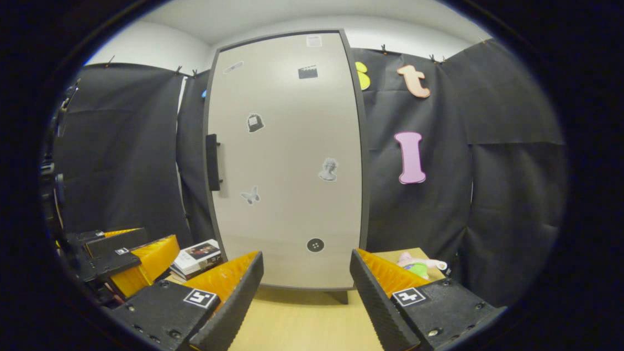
- Work out how far the spot at pixel (306,251) is from the spot at pixel (387,189). In centimetres, please.
- 66.5 centimeters
- How far back from the lens is the spot at pixel (387,189) in centimetres?
- 87.6 centimeters
- What's the depth of the spot at pixel (264,309) in this frame in centimetres?
- 39.0 centimeters
- What's the range from the camera to the spot at pixel (262,87) in centimetres?
- 36.1 centimeters
- What's the depth to the spot at pixel (284,245) in centimetres?
- 37.0 centimeters
